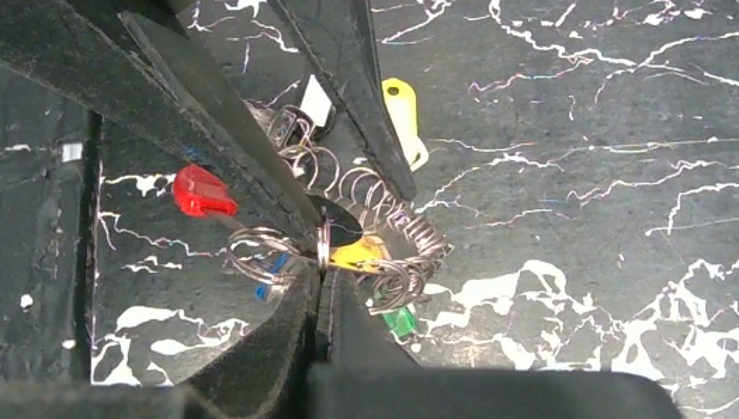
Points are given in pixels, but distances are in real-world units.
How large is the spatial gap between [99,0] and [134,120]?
0.080 ft

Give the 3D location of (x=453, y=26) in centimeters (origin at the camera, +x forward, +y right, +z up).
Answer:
(31.3, 4.2, 9.4)

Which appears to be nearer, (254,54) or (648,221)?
(648,221)

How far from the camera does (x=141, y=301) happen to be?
0.275m

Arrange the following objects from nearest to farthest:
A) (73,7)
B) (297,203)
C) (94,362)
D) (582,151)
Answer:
(73,7), (297,203), (94,362), (582,151)

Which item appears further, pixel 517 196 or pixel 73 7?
pixel 517 196

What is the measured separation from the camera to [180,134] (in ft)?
0.426

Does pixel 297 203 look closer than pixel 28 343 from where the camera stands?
Yes

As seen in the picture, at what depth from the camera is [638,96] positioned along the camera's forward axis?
0.302 m

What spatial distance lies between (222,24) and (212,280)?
0.133 meters

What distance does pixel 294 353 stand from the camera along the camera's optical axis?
0.090m

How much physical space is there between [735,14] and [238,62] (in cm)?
25.6

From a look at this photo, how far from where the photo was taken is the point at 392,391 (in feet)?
0.109

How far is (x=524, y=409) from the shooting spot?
33 mm

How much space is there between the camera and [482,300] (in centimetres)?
27.5

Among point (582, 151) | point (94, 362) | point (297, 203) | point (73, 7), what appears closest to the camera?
point (73, 7)

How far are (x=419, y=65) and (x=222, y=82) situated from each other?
0.548ft

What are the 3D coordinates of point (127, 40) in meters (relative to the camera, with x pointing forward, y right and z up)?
(0.116, -0.047, 0.033)

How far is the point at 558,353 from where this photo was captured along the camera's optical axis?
26.9 centimetres

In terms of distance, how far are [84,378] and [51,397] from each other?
10.53 inches

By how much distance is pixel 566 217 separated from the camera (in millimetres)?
285

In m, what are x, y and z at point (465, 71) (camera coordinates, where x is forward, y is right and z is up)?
(0.306, 0.048, 0.069)

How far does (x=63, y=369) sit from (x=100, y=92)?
0.646 ft
